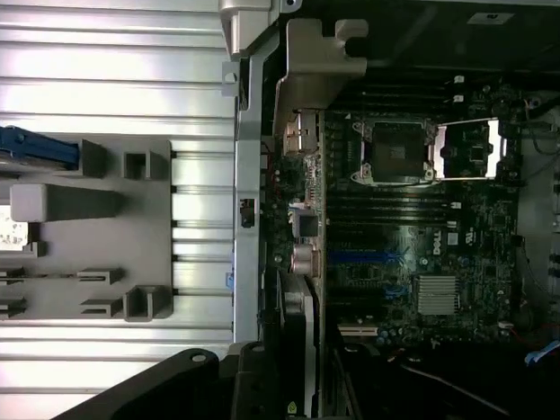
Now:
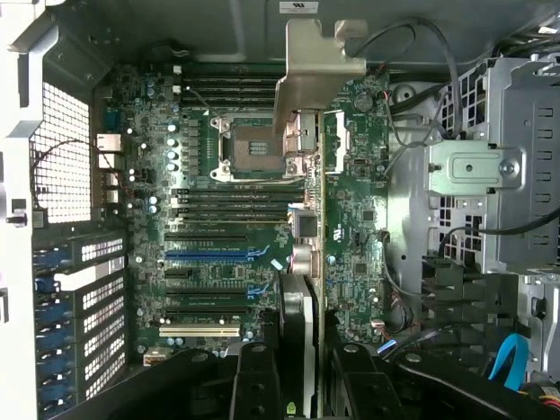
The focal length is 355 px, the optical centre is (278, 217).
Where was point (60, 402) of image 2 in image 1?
hidden
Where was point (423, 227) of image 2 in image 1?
[548, 232]
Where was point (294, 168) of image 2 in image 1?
[433, 173]
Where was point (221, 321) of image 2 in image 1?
[359, 320]
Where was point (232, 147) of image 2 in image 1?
[372, 151]
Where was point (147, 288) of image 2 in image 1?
hidden
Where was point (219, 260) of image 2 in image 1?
[356, 261]
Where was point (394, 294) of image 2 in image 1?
[522, 296]
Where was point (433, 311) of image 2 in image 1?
out of view
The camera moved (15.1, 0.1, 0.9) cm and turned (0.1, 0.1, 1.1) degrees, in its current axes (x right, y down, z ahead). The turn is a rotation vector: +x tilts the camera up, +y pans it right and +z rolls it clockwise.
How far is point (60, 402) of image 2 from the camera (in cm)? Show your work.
Same point in image 1: hidden, so can't triangulate
Estimated depth: about 27.7 cm
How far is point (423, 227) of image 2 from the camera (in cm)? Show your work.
Same point in image 1: (548, 232)
Lens distortion: small
With the camera's turn undone = (548, 232) rotated by (-0.1, -0.1, -1.1) degrees = (547, 227)
Parallax in x = 547 - 423 = 124 px
Pixels from centre = 547 - 278 = 269 px
Depth = (focal length * move right - pixels from centre * move ahead) / parallax = (355 * 15.1 - 269 * 0.9) / 124 = (5360.5 - 242.1) / 124 = 5118.4 / 124 = 41.3 cm
